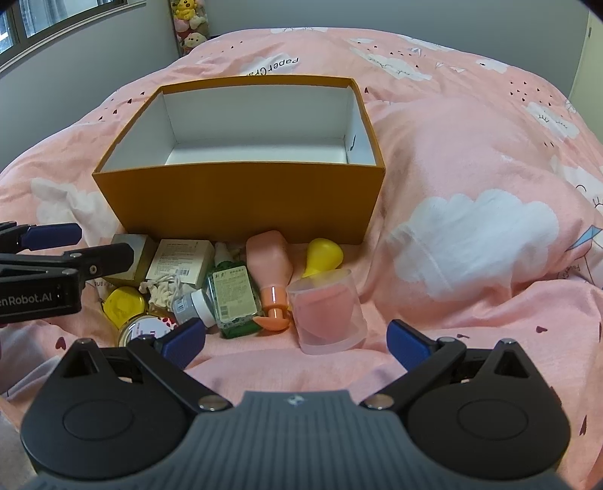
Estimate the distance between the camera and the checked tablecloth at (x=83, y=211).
not in the image
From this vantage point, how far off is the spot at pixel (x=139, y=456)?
0.036 m
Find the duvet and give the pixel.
(x=470, y=158)
